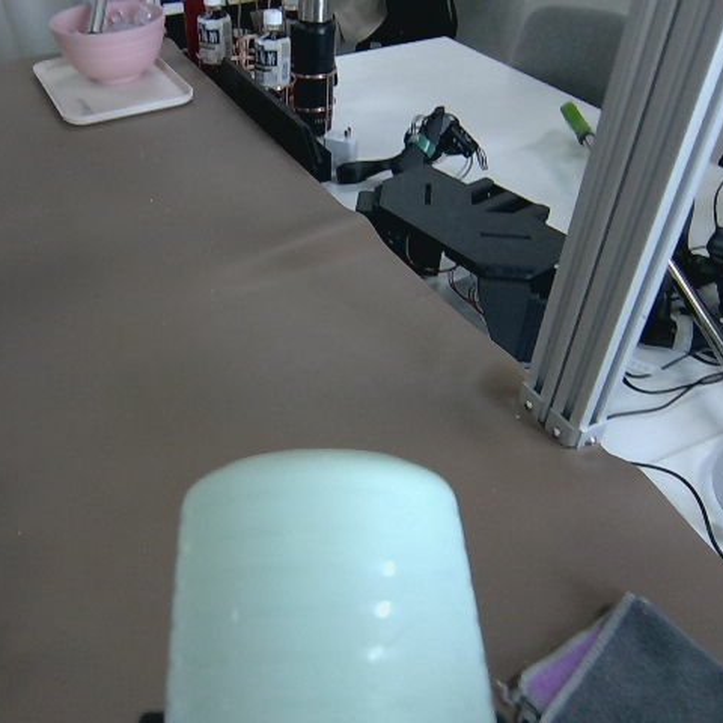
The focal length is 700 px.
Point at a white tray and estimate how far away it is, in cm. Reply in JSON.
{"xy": [83, 101], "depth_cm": 115.8}
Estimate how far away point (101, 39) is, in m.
1.12
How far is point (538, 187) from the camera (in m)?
1.08
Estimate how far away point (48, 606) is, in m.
0.47
